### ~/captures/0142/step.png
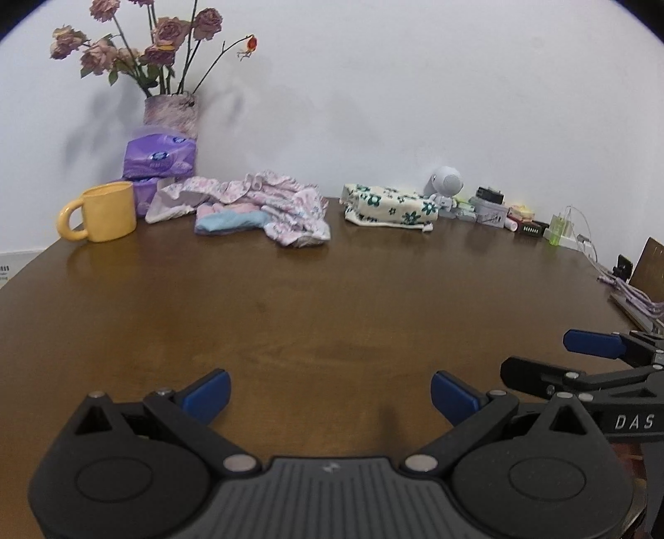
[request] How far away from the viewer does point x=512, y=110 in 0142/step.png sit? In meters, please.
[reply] 0.668m
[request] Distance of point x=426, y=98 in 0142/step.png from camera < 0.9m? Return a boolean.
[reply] True
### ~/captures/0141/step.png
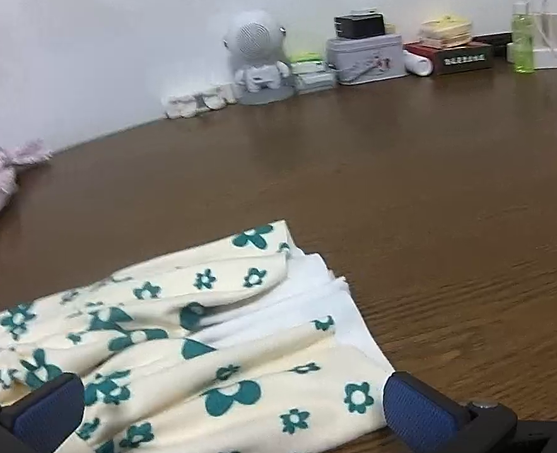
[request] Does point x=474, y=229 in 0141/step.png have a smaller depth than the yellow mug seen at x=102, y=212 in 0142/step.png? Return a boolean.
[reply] True
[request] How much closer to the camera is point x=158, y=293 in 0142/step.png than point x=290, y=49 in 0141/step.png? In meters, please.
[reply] 0.415m
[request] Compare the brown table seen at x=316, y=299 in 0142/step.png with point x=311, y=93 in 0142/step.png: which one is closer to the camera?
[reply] The brown table seen at x=316, y=299 in 0142/step.png
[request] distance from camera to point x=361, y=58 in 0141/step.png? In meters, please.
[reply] 0.642m
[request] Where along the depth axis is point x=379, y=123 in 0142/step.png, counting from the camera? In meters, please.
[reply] 0.672m
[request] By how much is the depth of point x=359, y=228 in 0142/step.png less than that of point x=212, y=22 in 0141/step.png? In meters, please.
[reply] 0.123m
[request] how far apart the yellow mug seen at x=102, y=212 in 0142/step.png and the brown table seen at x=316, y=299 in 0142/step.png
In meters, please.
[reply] 0.359m
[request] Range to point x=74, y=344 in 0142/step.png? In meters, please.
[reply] 0.195m
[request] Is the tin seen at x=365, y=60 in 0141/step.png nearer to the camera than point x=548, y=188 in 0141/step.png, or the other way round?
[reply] Point x=548, y=188 in 0141/step.png
